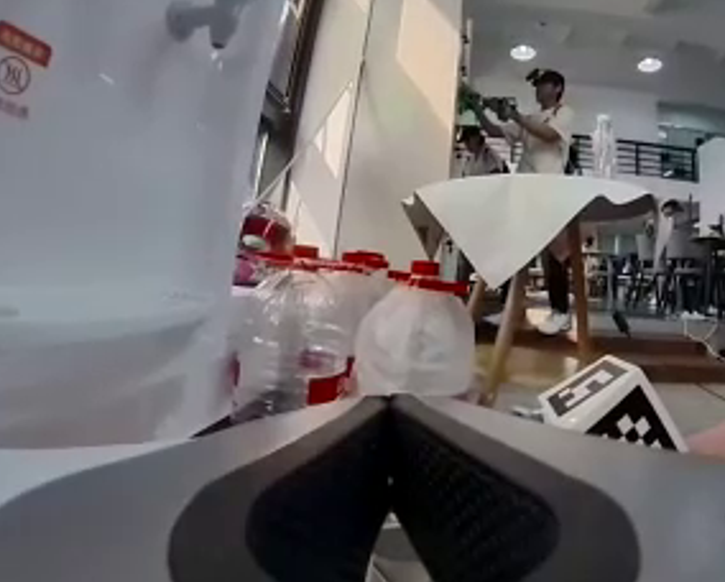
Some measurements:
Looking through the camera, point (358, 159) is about 1430 mm away.
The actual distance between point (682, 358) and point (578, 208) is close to 1927 mm.
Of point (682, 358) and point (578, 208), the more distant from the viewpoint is point (682, 358).
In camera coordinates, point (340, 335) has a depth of 939 mm.
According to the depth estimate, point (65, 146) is 175 mm from the camera.
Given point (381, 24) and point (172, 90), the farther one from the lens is point (381, 24).
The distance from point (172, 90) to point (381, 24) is 1500 mm.
